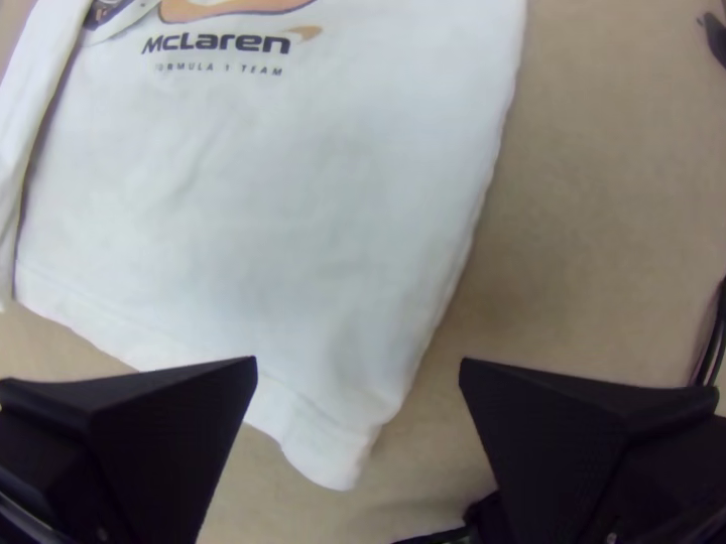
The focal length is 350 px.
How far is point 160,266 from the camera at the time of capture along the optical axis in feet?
0.488

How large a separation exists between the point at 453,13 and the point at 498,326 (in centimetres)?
14.1

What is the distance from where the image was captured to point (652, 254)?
127 millimetres

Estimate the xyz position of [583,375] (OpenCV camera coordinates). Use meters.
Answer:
(0.106, 0.049, 0.138)

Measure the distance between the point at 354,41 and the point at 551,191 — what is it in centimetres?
10.5

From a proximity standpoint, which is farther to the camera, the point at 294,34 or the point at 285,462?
the point at 285,462

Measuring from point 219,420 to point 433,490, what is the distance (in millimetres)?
129

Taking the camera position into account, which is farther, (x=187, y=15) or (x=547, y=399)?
(x=187, y=15)

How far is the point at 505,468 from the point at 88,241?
0.712 ft

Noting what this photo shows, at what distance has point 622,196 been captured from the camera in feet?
0.410

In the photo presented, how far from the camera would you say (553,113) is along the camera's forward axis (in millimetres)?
123

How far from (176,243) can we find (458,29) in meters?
0.161

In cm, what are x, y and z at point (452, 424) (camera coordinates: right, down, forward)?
(4.2, 7.1, 14.7)

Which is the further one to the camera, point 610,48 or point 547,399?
point 610,48

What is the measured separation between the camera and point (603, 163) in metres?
0.124

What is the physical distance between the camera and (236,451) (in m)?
0.160

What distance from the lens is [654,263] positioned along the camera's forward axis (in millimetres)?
127

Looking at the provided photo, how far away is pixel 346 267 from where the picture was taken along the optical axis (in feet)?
0.463

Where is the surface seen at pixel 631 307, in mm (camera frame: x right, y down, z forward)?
(131, 17, 131)

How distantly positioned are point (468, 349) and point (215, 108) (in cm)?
15.5

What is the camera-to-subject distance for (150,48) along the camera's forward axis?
0.433 ft
